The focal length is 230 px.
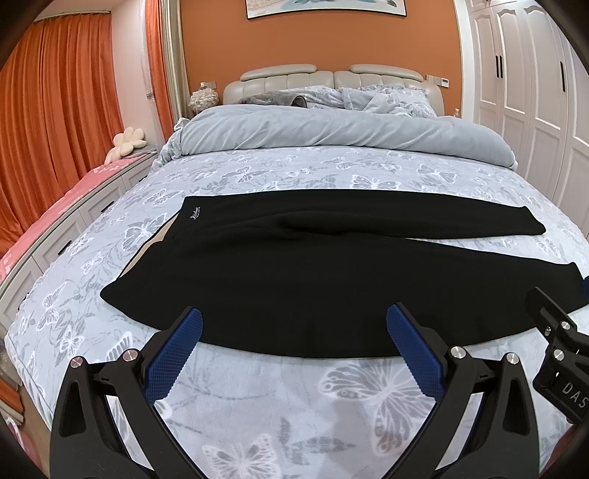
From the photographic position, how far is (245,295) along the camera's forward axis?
0.274 meters

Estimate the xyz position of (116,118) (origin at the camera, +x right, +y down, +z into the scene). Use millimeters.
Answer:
(-1834, -1259, 1551)

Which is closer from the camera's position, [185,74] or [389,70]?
[389,70]

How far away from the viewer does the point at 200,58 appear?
62.80 inches

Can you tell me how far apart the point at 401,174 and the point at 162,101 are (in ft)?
6.505

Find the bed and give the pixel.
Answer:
[294, 405]

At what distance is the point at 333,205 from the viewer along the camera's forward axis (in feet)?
1.379

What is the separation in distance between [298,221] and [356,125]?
0.684 meters

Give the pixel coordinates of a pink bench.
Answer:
(55, 213)

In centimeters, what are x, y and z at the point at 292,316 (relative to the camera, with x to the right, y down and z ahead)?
(0.0, 8.7, 24.6)

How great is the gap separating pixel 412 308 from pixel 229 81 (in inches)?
90.72

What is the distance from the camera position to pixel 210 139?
3.112 feet

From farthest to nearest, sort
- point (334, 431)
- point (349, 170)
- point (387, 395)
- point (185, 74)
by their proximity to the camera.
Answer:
point (185, 74), point (349, 170), point (387, 395), point (334, 431)

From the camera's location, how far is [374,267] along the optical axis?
291 millimetres

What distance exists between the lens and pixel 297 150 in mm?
841

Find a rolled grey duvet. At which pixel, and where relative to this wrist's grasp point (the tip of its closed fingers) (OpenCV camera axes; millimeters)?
(331, 133), offset (156, -465, 711)

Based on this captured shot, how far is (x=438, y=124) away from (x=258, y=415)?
109.3 centimetres

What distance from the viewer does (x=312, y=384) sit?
0.188m

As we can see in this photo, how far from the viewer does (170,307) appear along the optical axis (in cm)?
26.5

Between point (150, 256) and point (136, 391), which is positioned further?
point (150, 256)
